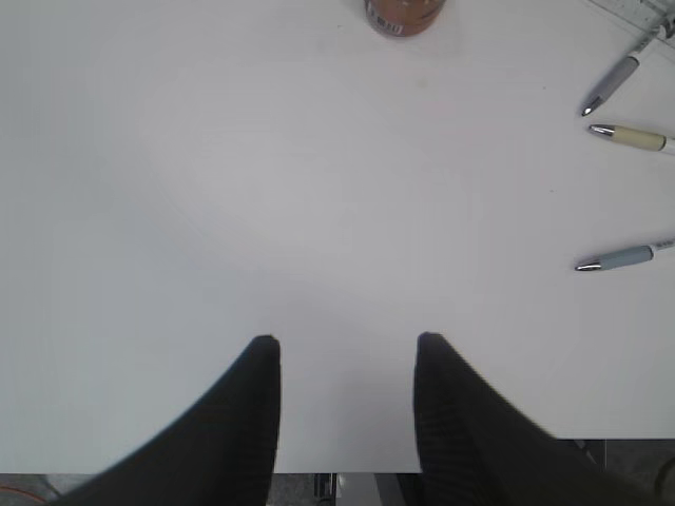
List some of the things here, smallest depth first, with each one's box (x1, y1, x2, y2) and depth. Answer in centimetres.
1. gray pen: [576, 239, 675, 272], 38.0 cm
2. beige pen: [589, 124, 675, 155], 38.5 cm
3. gray pen: [581, 17, 668, 116], 38.6 cm

